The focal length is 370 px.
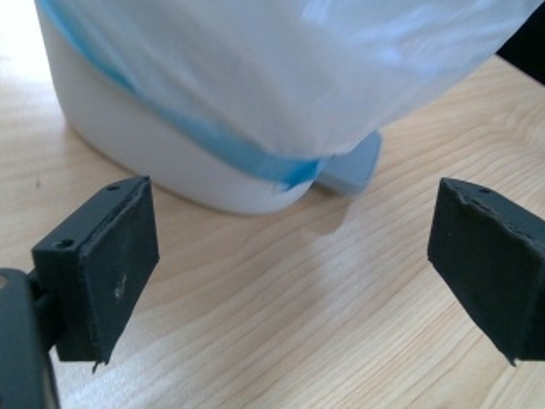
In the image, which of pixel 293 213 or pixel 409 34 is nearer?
pixel 409 34

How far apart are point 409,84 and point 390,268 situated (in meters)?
0.127

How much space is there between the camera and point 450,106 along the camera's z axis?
39.5 cm

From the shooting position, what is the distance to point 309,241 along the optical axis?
0.742ft

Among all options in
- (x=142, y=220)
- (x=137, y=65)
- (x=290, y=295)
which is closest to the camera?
(x=142, y=220)

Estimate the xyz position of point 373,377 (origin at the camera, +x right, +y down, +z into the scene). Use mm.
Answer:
(50, 85, 182)

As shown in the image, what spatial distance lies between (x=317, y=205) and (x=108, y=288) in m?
0.182

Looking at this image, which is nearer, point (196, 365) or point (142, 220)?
point (142, 220)

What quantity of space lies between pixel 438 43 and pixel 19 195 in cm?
21.1

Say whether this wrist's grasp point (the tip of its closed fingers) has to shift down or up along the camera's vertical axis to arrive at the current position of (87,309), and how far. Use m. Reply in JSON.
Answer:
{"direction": "down", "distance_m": 0.025}

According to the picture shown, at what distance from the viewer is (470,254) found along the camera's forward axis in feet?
0.291

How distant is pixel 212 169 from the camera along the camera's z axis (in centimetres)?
19.1

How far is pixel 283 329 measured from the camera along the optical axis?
185 mm

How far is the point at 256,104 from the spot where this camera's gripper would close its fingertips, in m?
0.045

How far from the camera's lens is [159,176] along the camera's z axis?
8.30 inches

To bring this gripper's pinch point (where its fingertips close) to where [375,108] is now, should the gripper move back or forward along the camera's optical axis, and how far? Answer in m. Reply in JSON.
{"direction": "forward", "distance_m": 0.029}

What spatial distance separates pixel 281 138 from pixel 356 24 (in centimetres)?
5.6

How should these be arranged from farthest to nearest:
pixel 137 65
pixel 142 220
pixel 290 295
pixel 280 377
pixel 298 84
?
pixel 290 295 → pixel 280 377 → pixel 137 65 → pixel 298 84 → pixel 142 220

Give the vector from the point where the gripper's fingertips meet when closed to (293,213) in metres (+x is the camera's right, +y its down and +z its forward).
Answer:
(0.009, 0.011, 0.129)

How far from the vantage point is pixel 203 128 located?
0.165 m

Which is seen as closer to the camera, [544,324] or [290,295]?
[544,324]

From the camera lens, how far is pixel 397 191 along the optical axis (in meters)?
0.279

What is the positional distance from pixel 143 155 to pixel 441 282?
0.641 feet

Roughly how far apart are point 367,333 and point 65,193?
0.180m

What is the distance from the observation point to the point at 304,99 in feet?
0.415

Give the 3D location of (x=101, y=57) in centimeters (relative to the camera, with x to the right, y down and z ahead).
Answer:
(-7.0, -6.0, 15.0)

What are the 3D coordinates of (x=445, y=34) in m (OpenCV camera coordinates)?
(0.064, -0.063, 0.137)
